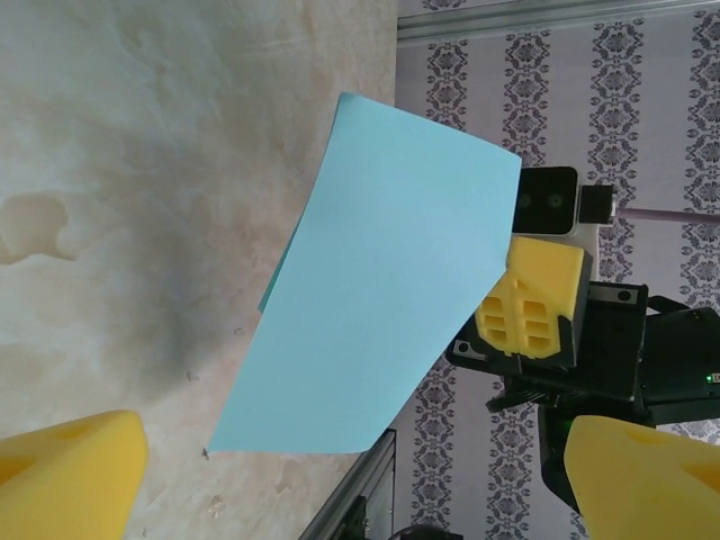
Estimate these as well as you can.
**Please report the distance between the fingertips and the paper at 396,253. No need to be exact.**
80 millimetres

